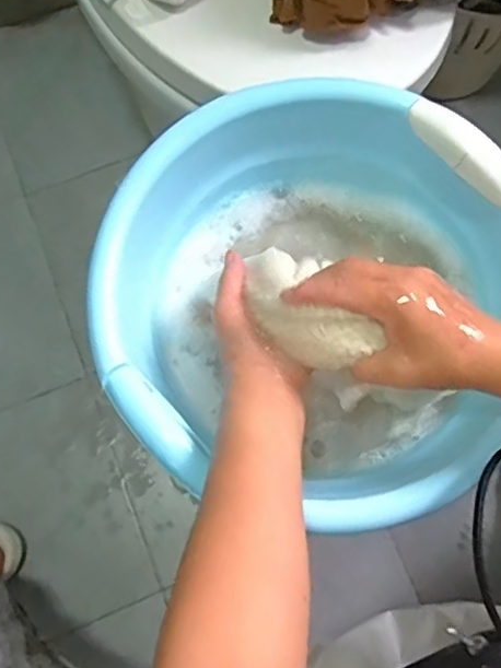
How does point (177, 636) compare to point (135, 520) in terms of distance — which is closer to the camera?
point (177, 636)

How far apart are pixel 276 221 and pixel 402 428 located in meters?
0.219

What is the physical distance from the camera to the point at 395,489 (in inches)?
18.28

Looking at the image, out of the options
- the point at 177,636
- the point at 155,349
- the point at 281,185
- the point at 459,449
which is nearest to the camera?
the point at 177,636

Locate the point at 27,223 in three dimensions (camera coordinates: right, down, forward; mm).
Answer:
(-343, -173, 1023)

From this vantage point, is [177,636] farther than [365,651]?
No

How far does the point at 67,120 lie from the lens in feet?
3.404

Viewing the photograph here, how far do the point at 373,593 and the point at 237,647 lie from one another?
1.938ft

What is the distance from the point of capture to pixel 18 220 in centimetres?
102.7

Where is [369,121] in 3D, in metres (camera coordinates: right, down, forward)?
(0.100, -0.179, 0.540)

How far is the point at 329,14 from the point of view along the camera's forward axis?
51.8 cm

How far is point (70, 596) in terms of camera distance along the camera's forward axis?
873 millimetres

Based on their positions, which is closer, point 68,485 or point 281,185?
point 281,185

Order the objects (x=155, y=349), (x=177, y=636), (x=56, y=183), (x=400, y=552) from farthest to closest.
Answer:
(x=56, y=183)
(x=400, y=552)
(x=155, y=349)
(x=177, y=636)

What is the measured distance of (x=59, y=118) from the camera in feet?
3.423

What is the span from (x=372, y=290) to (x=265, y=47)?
0.280 metres

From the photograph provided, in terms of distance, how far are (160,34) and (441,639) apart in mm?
606

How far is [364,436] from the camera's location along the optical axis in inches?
21.58

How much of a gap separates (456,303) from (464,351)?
32 mm

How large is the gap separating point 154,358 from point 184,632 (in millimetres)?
253

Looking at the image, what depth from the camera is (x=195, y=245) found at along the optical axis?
1.957 ft

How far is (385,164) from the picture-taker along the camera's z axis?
57.6 cm

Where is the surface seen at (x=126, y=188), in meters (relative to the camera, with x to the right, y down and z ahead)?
(-0.096, -0.114, 0.510)
